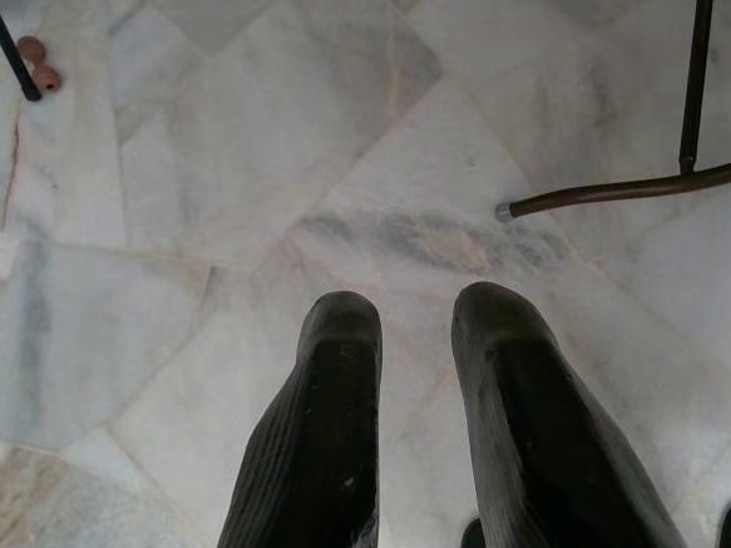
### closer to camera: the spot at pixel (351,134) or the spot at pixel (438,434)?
the spot at pixel (438,434)

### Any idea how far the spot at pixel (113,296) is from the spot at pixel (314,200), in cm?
approx. 34.8 cm

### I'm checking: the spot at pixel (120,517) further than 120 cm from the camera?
no

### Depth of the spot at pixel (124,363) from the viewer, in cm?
approx. 76.8 cm

